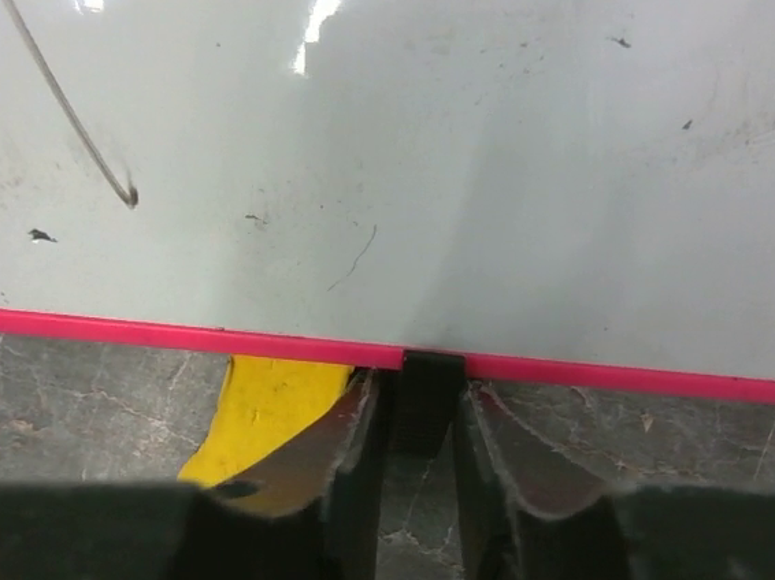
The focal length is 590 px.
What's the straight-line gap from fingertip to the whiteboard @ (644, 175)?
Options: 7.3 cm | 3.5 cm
7.3 cm
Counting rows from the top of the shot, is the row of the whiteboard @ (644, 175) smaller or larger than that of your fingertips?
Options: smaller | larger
smaller
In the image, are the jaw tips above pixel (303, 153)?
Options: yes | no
no
